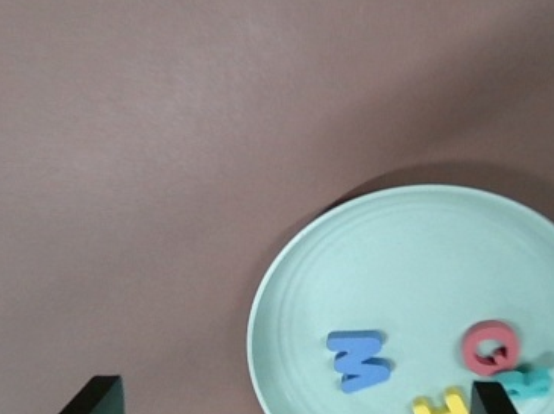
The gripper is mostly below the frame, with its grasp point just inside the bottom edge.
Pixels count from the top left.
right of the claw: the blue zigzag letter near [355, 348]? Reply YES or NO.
YES
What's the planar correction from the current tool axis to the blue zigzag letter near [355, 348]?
0.022 m to the right, 0.046 m down
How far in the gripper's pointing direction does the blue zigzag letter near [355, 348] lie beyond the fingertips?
0.175 m
